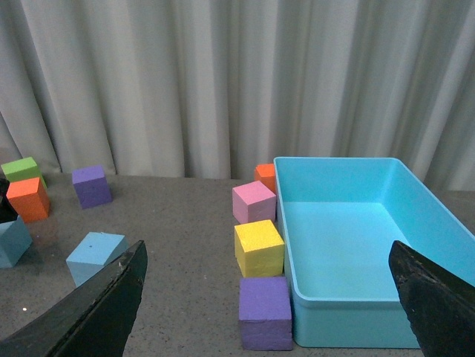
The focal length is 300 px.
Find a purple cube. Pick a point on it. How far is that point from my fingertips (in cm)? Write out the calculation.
Where the fingertips would meet: at (261, 248), depth ≈ 10.0 cm
Purple cube: at (264, 301), depth ≈ 33.6 cm
Forward = object depth - fingertip depth = 33.6 - 10.0 = 23.6 cm
Right of the fingertips ≈ 2.2 cm
Down from the fingertips ≈ 11.3 cm
Total distance = sqrt(forward^2 + right^2 + down^2) = sqrt(23.6^2 + 2.2^2 + 11.3^2) = 26.3 cm
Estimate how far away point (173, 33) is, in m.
0.585
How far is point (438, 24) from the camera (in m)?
0.547
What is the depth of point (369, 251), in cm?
48.2
